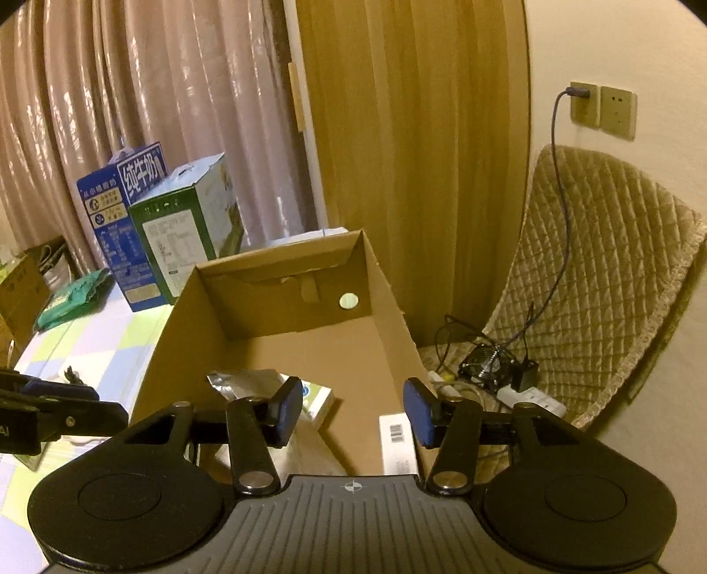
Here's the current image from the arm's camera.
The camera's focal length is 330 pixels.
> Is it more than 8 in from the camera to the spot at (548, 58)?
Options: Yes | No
Yes
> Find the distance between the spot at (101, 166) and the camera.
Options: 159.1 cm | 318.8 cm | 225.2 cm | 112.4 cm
112.4 cm
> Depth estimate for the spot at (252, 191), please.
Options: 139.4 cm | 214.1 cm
139.4 cm
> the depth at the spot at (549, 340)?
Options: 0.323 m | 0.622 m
0.622 m
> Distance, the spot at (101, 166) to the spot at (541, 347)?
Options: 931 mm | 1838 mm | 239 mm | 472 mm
1838 mm
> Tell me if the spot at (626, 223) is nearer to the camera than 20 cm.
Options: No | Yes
No
